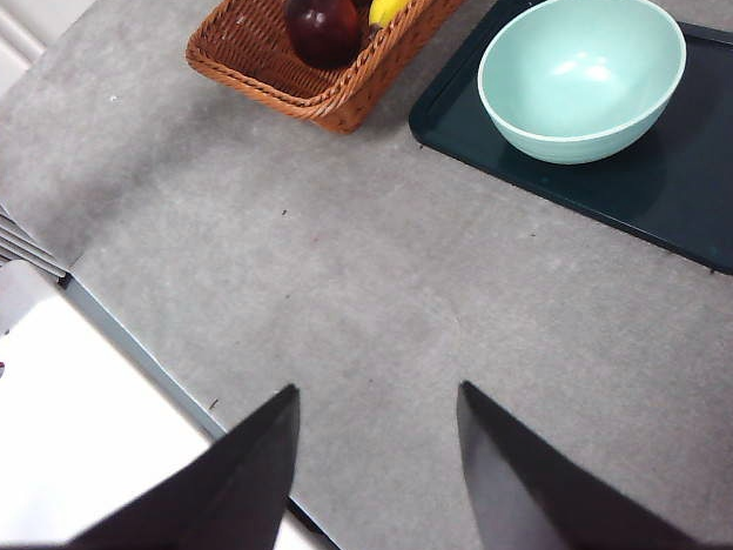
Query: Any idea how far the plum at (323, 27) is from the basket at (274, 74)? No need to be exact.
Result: 86 millimeters
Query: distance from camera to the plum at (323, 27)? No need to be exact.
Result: 435 millimeters
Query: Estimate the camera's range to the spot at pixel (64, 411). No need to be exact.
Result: 420 millimeters
